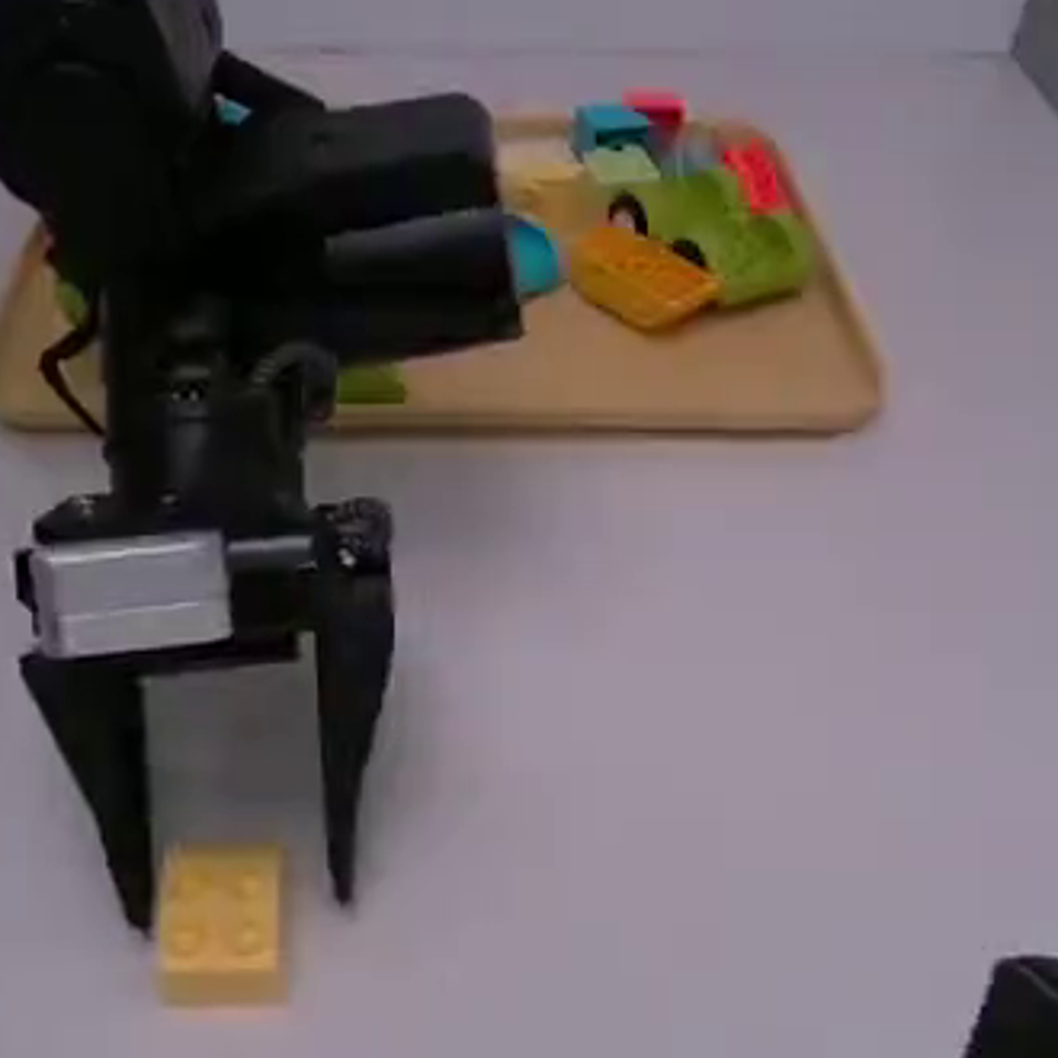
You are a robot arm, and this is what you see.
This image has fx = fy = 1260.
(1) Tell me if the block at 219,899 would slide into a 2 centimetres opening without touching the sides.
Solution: No
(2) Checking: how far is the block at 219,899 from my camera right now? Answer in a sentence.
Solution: The distance between the lens and the block at 219,899 is 0.335 metres.
